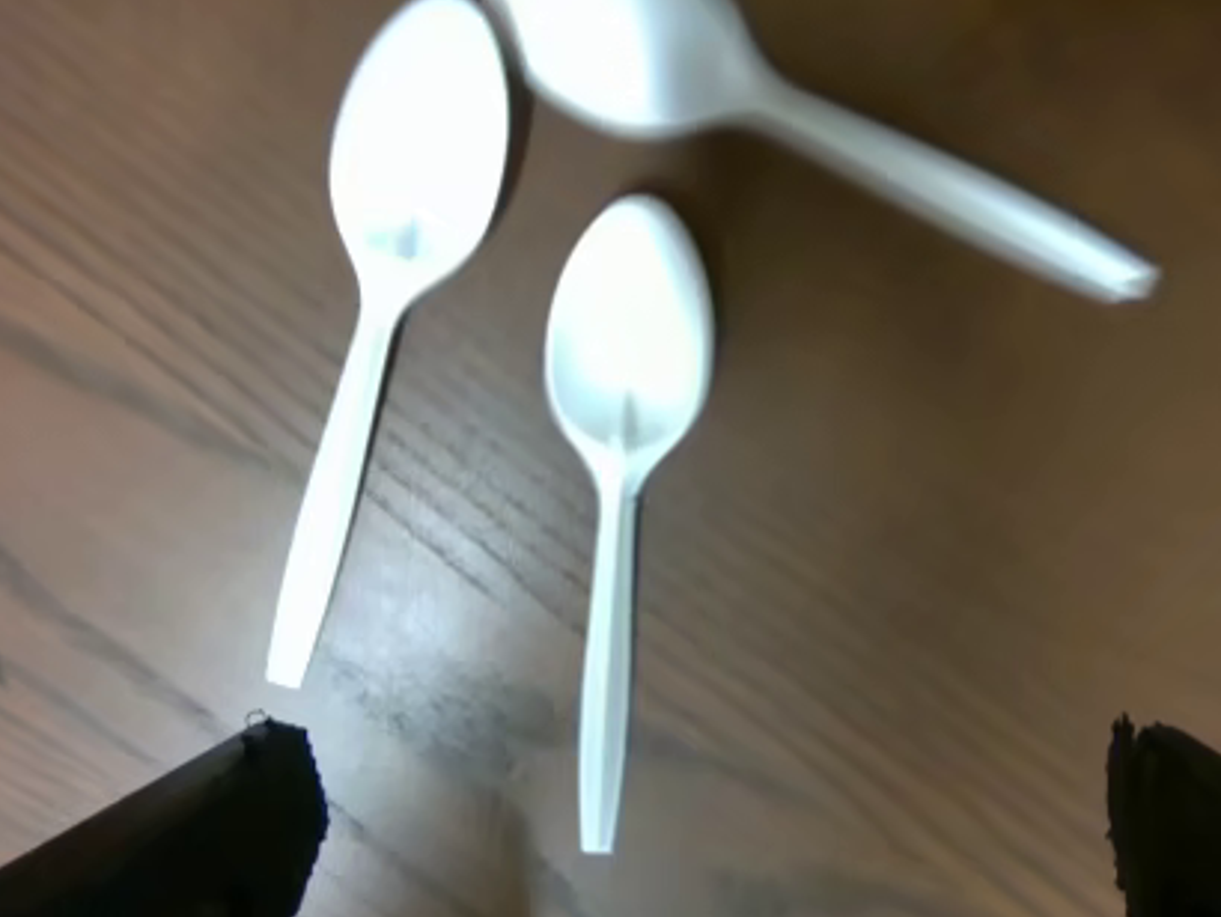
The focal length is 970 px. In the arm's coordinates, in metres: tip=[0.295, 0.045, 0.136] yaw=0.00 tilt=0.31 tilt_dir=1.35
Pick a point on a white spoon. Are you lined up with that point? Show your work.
White spoon: at (641, 58)
Where the gripper would land: (658, 483)
Offset right in the image ≈ -0.005 m
Offset up in the image ≈ 0.099 m
Image right, in the arm's axes = (cos(yaw), sin(yaw)) = (cos(0.00), sin(0.00)) = (1.000, 0.000)
Image up, in the arm's axes = (-sin(yaw), cos(yaw)) = (0.000, 1.000)
Move = offset right × image right + offset up × image up = -0.005 × (1.000, 0.000) + 0.099 × (0.000, 1.000) = (-0.005, 0.099) m
New position = tip + move = (0.295, 0.045) + (-0.005, 0.099) = (0.290, 0.144) m
Distance to move = √((-0.005)² + 0.099²) = 0.099 m
Lined up (within 0.02 m)? 0.099 ≥ 0.02, so no
